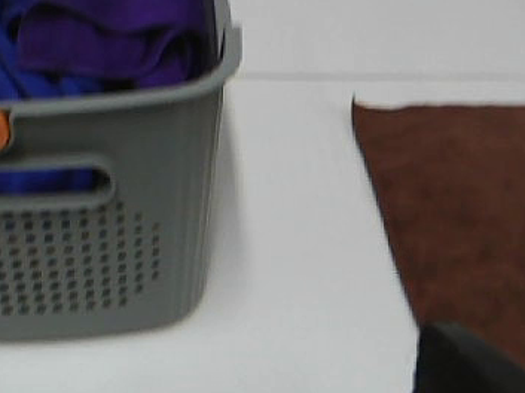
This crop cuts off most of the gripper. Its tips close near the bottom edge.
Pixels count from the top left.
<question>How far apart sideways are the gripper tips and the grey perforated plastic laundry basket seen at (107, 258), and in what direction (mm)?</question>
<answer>49mm to the left</answer>
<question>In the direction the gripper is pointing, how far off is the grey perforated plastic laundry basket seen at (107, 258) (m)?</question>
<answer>0.294m</answer>
